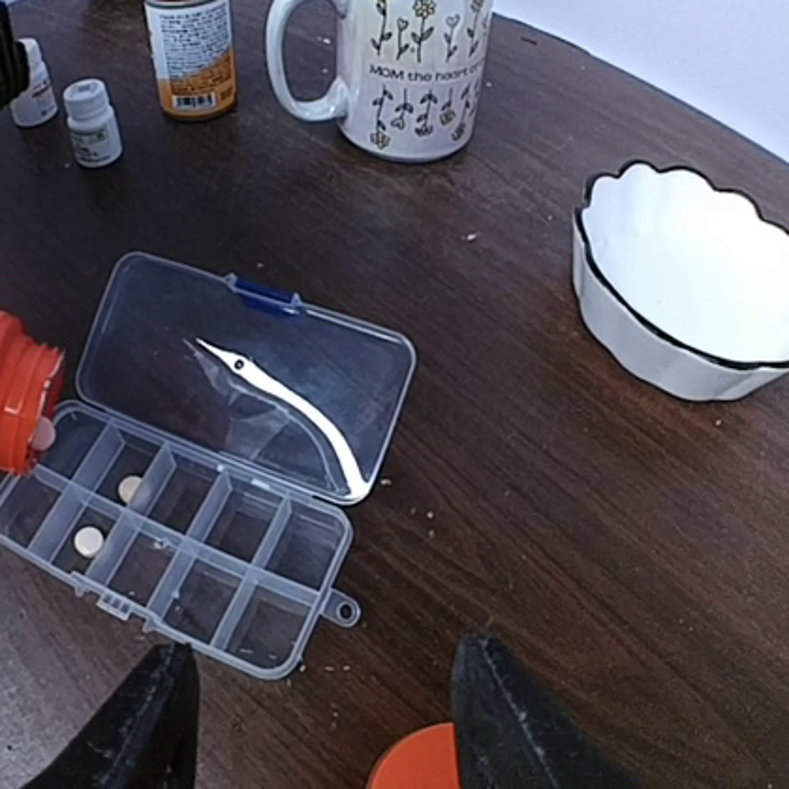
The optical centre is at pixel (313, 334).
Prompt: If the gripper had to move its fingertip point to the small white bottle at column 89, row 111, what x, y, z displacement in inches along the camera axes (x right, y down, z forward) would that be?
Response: (-5.3, -7.3, 9.9)

